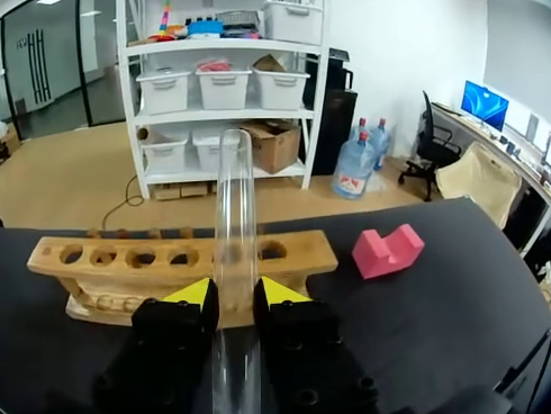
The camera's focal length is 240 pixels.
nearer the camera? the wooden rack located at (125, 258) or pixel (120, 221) The wooden rack located at (125, 258).
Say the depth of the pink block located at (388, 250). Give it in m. 0.240 m.
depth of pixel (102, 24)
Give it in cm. 165.9 cm.
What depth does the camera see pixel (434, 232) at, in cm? 33.4 cm.
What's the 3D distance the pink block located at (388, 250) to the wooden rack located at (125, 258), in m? 0.250 m.
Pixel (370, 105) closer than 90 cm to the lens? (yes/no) No.
